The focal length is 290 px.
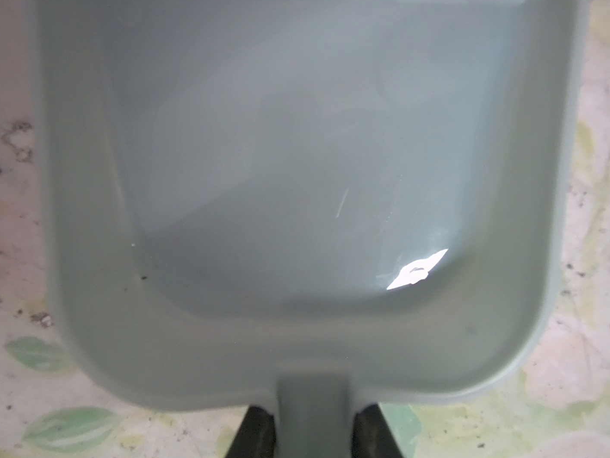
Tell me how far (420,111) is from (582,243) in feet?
0.240

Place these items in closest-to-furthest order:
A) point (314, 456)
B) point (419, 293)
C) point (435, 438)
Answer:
point (314, 456)
point (419, 293)
point (435, 438)

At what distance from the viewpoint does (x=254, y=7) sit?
7.6 cm

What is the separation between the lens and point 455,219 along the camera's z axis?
92mm

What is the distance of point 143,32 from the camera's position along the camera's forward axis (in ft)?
0.257

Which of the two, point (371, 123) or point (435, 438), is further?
point (435, 438)

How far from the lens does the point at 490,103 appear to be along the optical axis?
0.272ft

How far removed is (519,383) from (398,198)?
0.293ft

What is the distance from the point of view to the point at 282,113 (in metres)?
0.083

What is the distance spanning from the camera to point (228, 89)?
0.082 m

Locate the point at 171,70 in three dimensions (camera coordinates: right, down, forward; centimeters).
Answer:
(-3.7, -4.2, 8.1)

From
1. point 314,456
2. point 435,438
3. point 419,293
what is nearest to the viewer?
point 314,456

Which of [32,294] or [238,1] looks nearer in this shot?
[238,1]

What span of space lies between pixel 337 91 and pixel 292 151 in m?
0.020

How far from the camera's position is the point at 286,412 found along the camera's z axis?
0.074 metres

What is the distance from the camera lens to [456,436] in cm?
12.1

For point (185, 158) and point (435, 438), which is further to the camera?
point (435, 438)

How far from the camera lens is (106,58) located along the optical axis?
80 millimetres

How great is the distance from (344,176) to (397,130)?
0.020 meters

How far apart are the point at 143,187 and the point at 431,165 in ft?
0.288

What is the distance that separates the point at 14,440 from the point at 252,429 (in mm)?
112

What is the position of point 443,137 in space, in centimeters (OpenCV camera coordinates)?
(4.2, -2.6, 8.5)

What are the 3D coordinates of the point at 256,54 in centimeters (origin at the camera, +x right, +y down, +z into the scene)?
(-1.3, -4.5, 7.9)
